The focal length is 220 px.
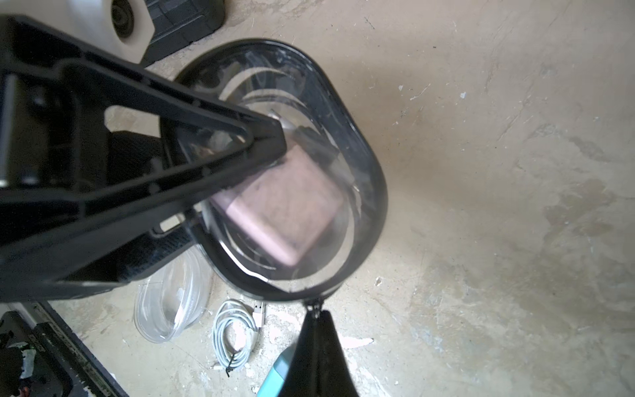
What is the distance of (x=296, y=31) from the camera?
1.199 feet

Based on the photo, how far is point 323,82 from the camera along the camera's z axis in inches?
3.86

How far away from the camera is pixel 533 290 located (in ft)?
0.657

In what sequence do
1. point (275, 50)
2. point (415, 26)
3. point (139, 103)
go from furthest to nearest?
point (415, 26) → point (275, 50) → point (139, 103)

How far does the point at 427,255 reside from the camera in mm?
230

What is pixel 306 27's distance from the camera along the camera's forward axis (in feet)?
1.189

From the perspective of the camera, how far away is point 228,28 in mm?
414

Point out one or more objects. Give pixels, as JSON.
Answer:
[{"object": "pink plug", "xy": [285, 209]}]

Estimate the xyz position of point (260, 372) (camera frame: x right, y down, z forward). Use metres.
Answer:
(-0.061, 0.179, 0.244)

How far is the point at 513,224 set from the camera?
217 millimetres

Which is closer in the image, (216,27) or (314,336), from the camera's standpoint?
(314,336)

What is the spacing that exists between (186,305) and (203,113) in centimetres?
29.2

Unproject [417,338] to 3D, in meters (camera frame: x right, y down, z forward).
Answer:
(0.098, 0.126, 0.214)

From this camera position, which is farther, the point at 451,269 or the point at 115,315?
the point at 115,315

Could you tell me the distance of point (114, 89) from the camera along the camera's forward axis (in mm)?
72

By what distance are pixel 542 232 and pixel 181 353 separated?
1.359ft

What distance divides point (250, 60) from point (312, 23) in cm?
33.4

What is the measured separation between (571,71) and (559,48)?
0.031 metres
